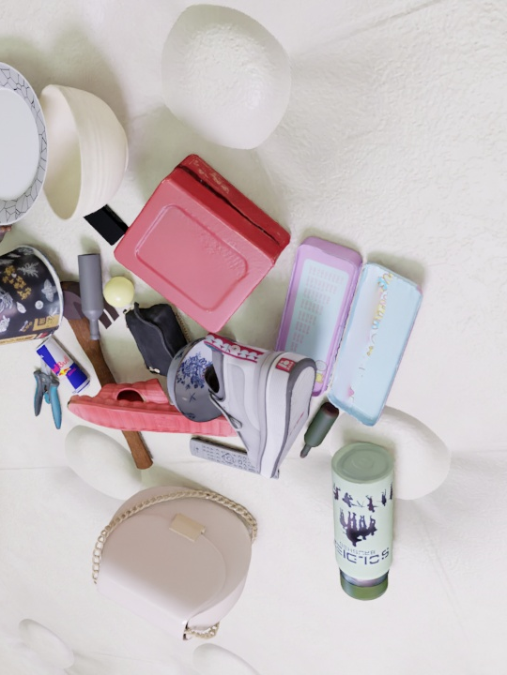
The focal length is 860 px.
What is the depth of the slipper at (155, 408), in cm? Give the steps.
Edges: (68, 410), (225, 418)
Real span across the view ~ 21.5 cm
Span in the image = sqrt((225 - 68)**2 + (418 - 410)**2) = 157 px
Depth = focal length * real span / span in the image = 860 * 21.5 / 157 = 117.8 cm
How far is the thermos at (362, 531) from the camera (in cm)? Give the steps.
Edges: (363, 442), (362, 600)
Real span across the view ~ 20.7 cm
Span in the image = sqrt((363 - 362)**2 + (600 - 442)**2) = 158 px
Depth = focal length * real span / span in the image = 860 * 20.7 / 158 = 112.7 cm
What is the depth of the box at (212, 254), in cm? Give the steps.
Edges: (148, 199), (256, 288)
Real span across the view ~ 15.7 cm
Span in the image = sqrt((256 - 148)**2 + (288 - 199)**2) = 140 px
Depth = focal length * real span / span in the image = 860 * 15.7 / 140 = 96.4 cm
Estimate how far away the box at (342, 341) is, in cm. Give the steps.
Edges: (382, 265), (332, 405)
Real span across the view ~ 17.0 cm
Span in the image = sqrt((382 - 332)**2 + (405 - 265)**2) = 149 px
Depth = focal length * real span / span in the image = 860 * 17.0 / 149 = 98.1 cm
